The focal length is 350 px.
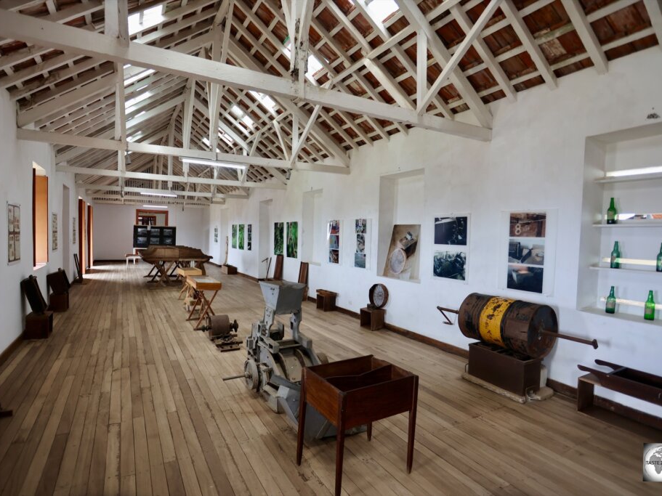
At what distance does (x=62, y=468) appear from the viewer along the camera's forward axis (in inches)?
101

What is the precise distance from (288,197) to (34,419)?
28.0 feet

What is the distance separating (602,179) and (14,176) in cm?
787

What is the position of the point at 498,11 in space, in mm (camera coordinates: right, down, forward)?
(1888, -2664, 4037)

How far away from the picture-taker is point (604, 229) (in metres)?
4.26

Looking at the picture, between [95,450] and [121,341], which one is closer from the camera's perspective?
[95,450]

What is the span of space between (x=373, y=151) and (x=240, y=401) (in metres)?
5.40

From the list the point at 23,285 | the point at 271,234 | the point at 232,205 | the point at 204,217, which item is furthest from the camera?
the point at 204,217

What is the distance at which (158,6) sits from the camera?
4.78 meters

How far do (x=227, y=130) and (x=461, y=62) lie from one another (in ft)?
25.0

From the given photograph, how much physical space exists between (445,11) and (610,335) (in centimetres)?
412

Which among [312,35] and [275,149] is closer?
[312,35]

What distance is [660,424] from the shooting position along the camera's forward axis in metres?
3.54

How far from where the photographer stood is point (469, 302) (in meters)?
4.78

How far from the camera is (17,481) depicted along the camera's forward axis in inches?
94.2

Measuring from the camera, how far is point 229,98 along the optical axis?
8.97 metres

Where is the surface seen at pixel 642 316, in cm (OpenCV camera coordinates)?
(333, 73, 389)

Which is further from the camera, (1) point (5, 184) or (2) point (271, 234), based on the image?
(2) point (271, 234)

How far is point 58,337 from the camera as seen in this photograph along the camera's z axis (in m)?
5.67

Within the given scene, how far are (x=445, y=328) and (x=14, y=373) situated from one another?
592cm

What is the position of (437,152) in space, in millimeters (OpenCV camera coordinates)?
(1745, -1584, 5874)

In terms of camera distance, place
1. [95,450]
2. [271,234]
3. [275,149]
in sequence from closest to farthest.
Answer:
[95,450], [275,149], [271,234]

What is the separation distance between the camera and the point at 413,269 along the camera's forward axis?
22.5 feet
